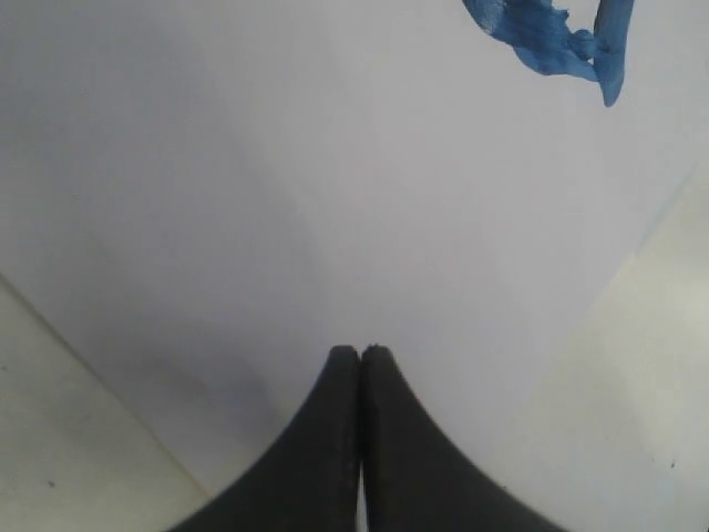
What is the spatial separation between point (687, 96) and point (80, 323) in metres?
0.251

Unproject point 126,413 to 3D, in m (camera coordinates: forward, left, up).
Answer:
(0.108, 0.044, -0.034)

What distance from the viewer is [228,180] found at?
117mm

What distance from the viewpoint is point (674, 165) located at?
23.5cm

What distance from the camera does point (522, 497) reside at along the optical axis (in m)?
0.187

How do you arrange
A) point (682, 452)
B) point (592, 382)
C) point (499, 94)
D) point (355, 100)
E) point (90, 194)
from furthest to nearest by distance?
point (682, 452)
point (592, 382)
point (499, 94)
point (355, 100)
point (90, 194)

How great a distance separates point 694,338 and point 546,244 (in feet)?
0.413

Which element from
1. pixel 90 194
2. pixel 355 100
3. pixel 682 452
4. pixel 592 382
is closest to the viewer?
pixel 90 194

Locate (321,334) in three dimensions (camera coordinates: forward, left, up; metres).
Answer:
(0.133, 0.008, -0.023)

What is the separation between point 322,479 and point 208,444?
5.7 centimetres

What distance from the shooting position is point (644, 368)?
0.759 ft

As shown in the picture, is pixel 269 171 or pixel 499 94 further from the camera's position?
pixel 499 94

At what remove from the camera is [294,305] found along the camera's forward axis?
0.421 feet

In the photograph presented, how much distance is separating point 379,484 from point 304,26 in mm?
101

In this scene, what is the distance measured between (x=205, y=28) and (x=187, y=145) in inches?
1.00

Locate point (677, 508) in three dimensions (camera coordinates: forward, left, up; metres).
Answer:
(0.257, -0.152, -0.125)

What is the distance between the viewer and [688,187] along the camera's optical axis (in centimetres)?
24.5

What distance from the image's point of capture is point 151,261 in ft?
0.356

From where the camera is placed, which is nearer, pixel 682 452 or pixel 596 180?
pixel 596 180

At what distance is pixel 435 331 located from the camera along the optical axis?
15.7 centimetres

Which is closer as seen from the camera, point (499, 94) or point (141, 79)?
point (141, 79)

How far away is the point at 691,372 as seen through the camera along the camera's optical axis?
25.7 centimetres

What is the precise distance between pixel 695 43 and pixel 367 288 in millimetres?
202
